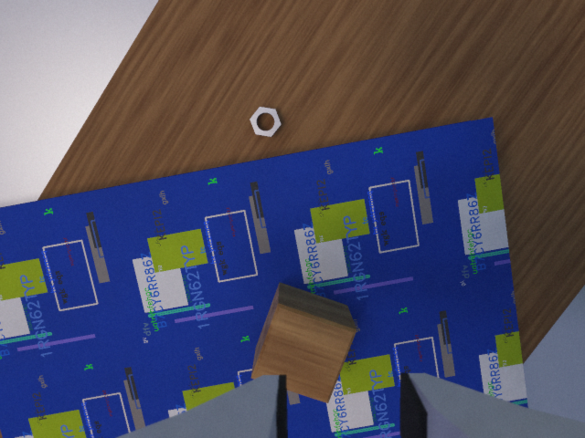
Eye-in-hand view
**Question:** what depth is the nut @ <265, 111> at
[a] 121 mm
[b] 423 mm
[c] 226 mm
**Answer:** [c] 226 mm

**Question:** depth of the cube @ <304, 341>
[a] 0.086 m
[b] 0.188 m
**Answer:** [b] 0.188 m

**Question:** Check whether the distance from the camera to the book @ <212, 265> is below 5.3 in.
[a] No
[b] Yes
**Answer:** [a] No

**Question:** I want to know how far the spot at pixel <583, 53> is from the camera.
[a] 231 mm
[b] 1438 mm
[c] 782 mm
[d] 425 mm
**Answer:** [a] 231 mm

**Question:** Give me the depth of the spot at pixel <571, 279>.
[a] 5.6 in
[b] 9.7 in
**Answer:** [b] 9.7 in

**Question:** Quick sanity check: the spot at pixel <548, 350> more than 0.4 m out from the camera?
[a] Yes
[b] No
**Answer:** [b] No

